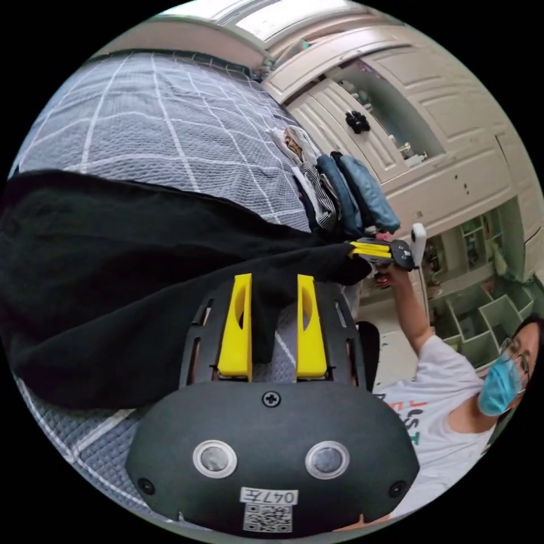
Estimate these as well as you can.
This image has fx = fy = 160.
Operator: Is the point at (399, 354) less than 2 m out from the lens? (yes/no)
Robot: yes
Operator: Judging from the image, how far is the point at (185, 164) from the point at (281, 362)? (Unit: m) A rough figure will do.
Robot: about 0.40 m
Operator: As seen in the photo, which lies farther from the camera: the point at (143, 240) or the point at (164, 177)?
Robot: the point at (164, 177)
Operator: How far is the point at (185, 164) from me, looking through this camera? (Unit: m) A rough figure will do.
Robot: about 0.24 m
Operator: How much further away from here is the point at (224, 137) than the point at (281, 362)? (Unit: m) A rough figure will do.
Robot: about 0.11 m
